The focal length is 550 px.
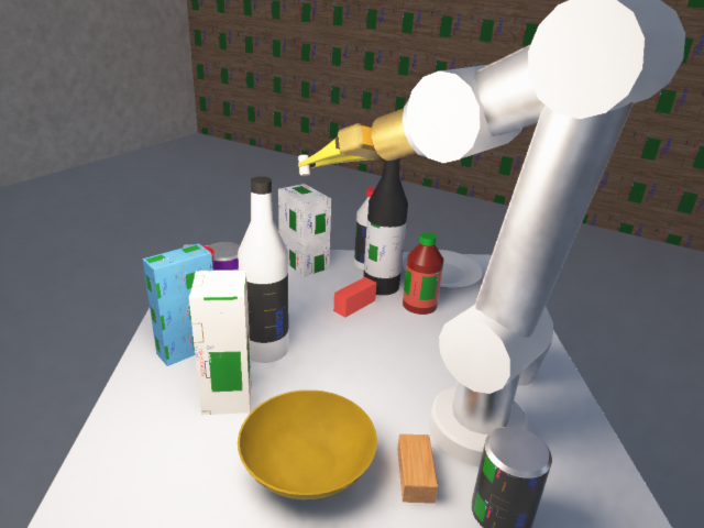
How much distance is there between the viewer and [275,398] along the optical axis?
0.754m

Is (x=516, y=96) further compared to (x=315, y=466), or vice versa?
(x=315, y=466)

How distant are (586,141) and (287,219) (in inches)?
28.44

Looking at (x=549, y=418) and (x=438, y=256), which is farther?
(x=438, y=256)

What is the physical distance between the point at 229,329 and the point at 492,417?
1.197 feet

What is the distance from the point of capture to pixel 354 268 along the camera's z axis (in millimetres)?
1197

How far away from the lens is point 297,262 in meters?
1.161

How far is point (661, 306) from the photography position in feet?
8.394

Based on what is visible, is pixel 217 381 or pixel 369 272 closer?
pixel 217 381

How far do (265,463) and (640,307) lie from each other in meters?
2.338

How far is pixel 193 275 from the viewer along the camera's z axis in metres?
0.842

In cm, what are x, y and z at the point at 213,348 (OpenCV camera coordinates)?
(-18.5, 11.3, 73.5)

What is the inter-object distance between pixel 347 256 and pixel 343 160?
17.46 inches

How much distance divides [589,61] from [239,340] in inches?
20.50

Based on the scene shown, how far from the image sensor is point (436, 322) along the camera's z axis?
3.372 ft

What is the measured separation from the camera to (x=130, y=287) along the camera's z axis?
2.469 meters

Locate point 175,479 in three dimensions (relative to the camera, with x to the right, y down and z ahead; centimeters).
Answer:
(-22.2, 27.0, 68.9)

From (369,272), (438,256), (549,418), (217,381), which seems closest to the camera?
(217,381)

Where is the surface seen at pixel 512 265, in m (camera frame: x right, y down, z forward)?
(0.179, 0.002, 0.613)

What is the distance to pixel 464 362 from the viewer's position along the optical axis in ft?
2.248

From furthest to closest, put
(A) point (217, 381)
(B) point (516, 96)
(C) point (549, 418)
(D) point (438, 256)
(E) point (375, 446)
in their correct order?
(D) point (438, 256), (C) point (549, 418), (A) point (217, 381), (E) point (375, 446), (B) point (516, 96)

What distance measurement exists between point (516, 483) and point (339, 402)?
262 mm

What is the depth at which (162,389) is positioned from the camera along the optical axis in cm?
83.0
